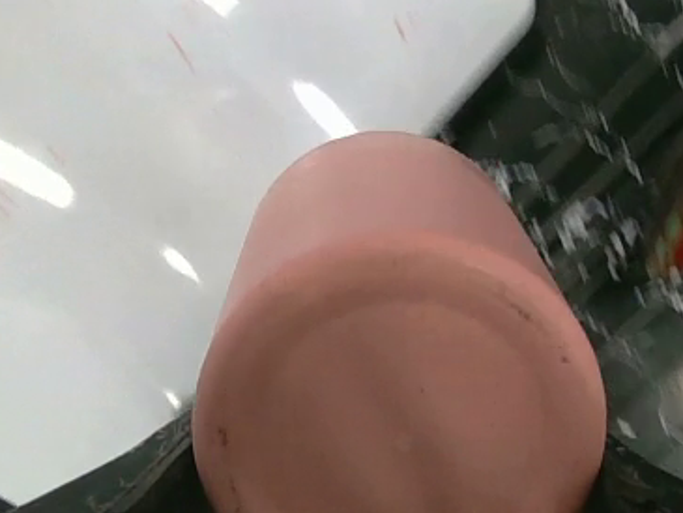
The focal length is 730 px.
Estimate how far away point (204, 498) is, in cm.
11.7
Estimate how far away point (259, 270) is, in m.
0.10
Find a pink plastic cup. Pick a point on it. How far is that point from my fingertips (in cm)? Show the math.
Where the fingertips would meet: pixel (399, 420), depth ≈ 14.9 cm
Pink plastic cup: pixel (399, 410), depth ≈ 10.2 cm
Forward = object depth - fingertip depth = 10.2 - 14.9 = -4.7 cm
Right of the fingertips ≈ 0.1 cm
Down from the fingertips ≈ -0.7 cm
Distance = √(forward² + right² + down²) = √((-4.7)² + 0.1² + (-0.7)²) = 4.8 cm
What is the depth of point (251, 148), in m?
0.38
